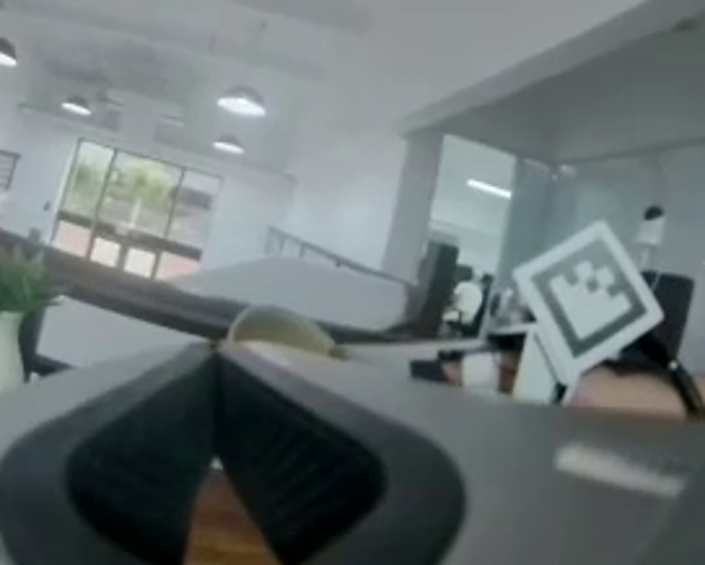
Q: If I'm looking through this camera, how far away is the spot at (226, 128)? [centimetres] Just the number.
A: 558.9
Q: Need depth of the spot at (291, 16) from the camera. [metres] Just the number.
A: 3.762
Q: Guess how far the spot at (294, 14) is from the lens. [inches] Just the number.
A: 147.5
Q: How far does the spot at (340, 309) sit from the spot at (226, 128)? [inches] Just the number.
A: 171.4
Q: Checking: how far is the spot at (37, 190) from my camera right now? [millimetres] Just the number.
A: 4975
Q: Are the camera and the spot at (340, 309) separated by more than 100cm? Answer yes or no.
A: yes
